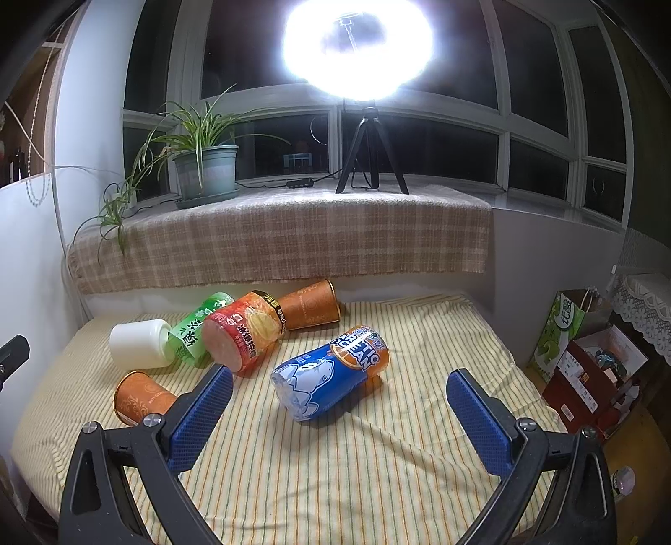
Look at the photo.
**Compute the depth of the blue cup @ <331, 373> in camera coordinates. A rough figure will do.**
Roughly 9 in.

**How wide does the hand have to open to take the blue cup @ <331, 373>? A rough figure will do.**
Roughly 2 in.

